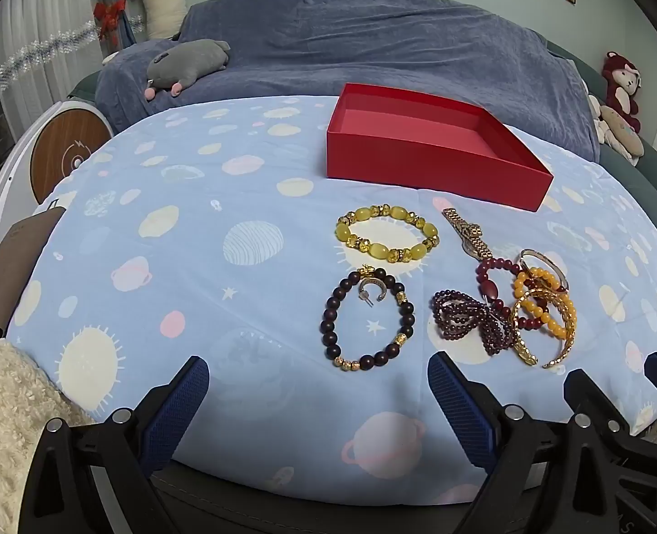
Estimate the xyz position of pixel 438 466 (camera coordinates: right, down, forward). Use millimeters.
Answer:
(56, 98, 105)

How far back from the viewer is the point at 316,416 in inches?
4.88

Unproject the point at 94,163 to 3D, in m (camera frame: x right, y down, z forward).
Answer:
(-0.411, -0.190, 0.340)

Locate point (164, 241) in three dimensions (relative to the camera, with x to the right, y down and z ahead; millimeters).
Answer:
(-136, -22, 204)

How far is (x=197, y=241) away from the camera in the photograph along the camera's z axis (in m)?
0.204

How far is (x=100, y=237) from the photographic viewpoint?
0.688ft

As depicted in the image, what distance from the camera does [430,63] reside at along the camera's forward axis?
937 mm

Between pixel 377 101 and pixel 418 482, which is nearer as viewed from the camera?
pixel 418 482

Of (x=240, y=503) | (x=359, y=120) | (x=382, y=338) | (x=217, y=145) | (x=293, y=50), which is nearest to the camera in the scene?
(x=240, y=503)

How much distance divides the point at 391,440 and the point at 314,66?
1253 millimetres

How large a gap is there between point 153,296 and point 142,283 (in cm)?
2.0

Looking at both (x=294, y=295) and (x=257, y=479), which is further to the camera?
(x=294, y=295)

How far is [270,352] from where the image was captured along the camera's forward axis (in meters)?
0.147

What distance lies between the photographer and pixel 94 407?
11.0cm

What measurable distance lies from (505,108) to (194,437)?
1228 mm

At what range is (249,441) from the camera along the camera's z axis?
11.4cm

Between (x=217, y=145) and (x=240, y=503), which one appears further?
(x=217, y=145)

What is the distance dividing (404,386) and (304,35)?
144.8cm

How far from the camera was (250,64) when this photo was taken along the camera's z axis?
41.71 inches

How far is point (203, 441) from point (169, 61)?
4.130ft

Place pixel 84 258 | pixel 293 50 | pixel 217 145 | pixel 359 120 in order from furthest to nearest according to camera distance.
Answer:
pixel 293 50 → pixel 359 120 → pixel 217 145 → pixel 84 258

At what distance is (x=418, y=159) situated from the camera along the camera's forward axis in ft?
0.765

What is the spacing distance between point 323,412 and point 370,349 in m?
0.044
